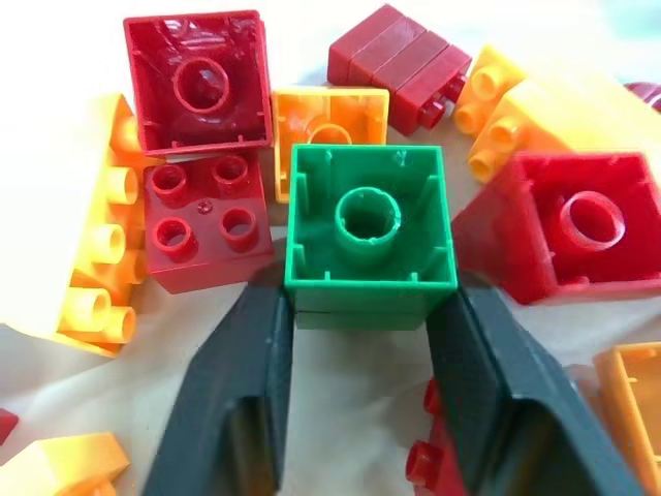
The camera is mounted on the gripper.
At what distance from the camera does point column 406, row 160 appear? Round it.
8 centimeters.
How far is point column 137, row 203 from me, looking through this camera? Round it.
11 centimeters.
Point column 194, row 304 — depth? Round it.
11 centimeters.
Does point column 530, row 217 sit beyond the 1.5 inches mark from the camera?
Yes.
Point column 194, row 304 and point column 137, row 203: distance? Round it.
3 centimeters.
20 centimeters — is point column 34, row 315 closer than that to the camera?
Yes.
